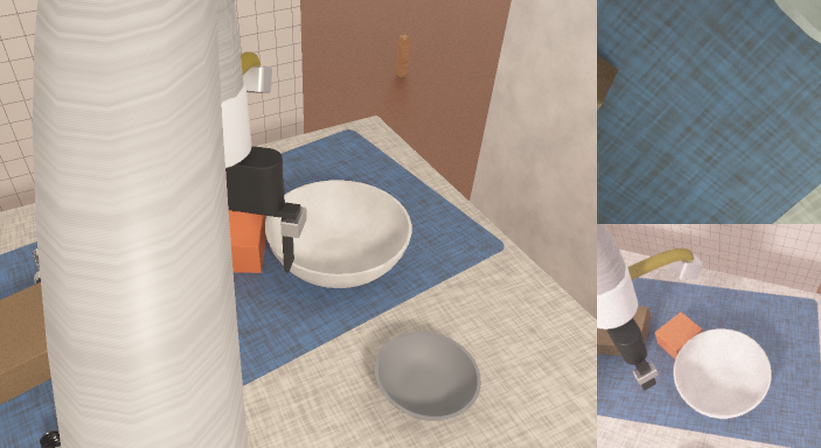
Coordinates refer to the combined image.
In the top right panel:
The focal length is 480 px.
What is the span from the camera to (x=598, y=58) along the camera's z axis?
0.679ft

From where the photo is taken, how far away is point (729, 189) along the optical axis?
24.1 cm

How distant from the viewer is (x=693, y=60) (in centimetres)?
21.0

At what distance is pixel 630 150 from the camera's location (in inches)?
9.10

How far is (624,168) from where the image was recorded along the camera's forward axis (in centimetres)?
23.6

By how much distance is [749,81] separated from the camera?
8.45 inches

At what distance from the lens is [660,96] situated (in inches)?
8.59

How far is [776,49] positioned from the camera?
0.682ft
